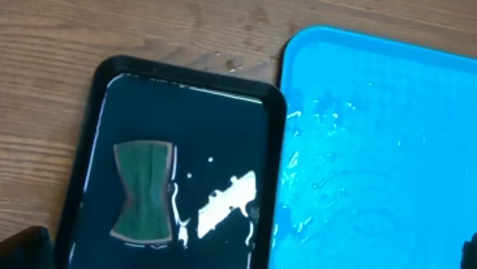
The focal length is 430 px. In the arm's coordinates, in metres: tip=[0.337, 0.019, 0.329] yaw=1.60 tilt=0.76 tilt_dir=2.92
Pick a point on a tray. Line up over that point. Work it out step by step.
Tray: at (163, 238)
Where the gripper would land: (177, 225)
Gap right in the picture ≈ -0.012 m
Gap up in the picture ≈ -0.012 m
Picture right, in the arm's axes = (cos(yaw), sin(yaw)) = (cos(1.60), sin(1.60)) = (-0.029, 1.000)
Picture up, in the arm's axes = (-sin(yaw), cos(yaw)) = (-1.000, -0.029)
Move = gap right × picture right + gap up × picture up = -0.012 × (-0.029, 1.000) + (-0.012) × (-1.000, -0.029) = (0.012, -0.012) m
New position = tip + move = (0.337, 0.019) + (0.012, -0.012) = (0.349, 0.007) m
Length of the move = √(0.012² + (-0.012)²) = 0.017 m
Already lined up (within 0.02 m)? 0.017 < 0.02, so yes
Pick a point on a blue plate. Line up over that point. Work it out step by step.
Blue plate: at (402, 173)
Where the gripper would land: (177, 225)
Gap right in the picture ≈ 0.243 m
Gap up in the picture ≈ 0.057 m
Picture right, in the arm's axes = (cos(yaw), sin(yaw)) = (cos(1.60), sin(1.60)) = (-0.029, 1.000)
Picture up, in the arm's axes = (-sin(yaw), cos(yaw)) = (-1.000, -0.029)
Move = gap right × picture right + gap up × picture up = 0.243 × (-0.029, 1.000) + 0.057 × (-1.000, -0.029) = (-0.064, 0.241) m
New position = tip + move = (0.337, 0.019) + (-0.064, 0.241) = (0.273, 0.260) m
Length of the move = √((-0.064)² + 0.241²) = 0.249 m
Already lined up (within 0.02 m)? 0.249 ≥ 0.02, so no
